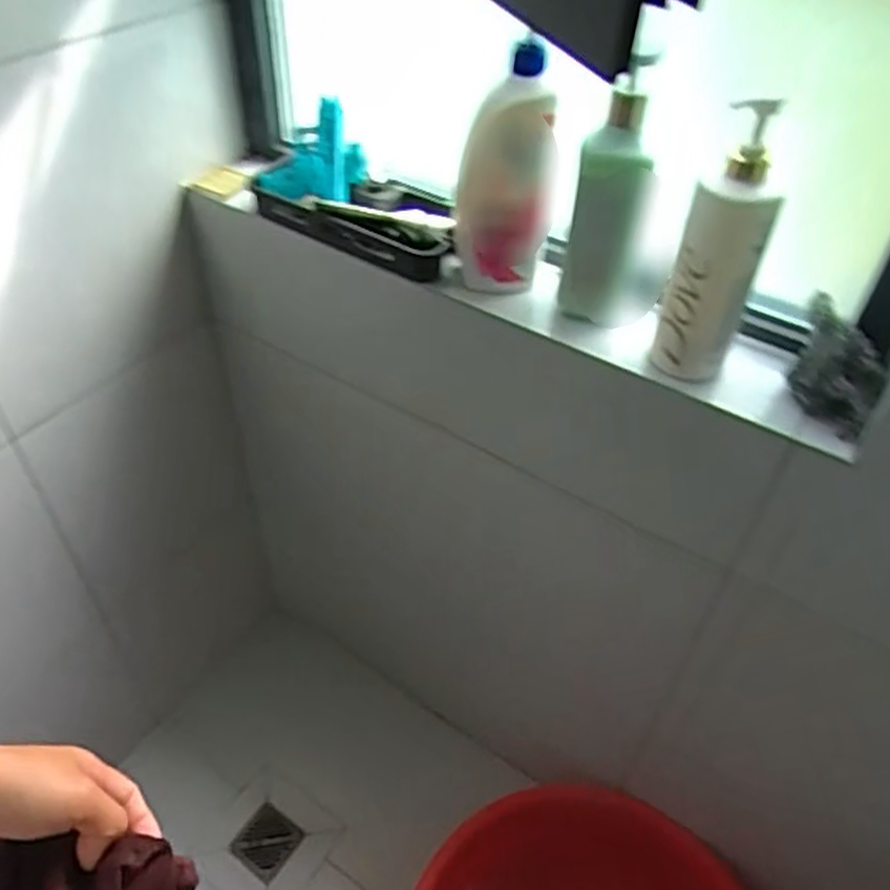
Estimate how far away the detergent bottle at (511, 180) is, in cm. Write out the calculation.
Edge pixels: (523, 38), (493, 293)
Real size ≈ 25.5 cm
Size in pixels = sqrt((523 - 493)^2 + (293 - 38)^2) = 257 px
Focal length ≈ 770 px
Distance from the camera = focal length * real size / size in pixels = 770 * 25.5 / 257 = 76.4 cm
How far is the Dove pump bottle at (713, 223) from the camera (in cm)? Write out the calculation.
Edge pixels: (774, 99), (672, 378)
Real size ≈ 25.7 cm
Size in pixels = sqrt((774 - 672)^2 + (378 - 99)^2) = 297 px
Distance from the camera = focal length * real size / size in pixels = 770 * 25.7 / 297 = 66.6 cm
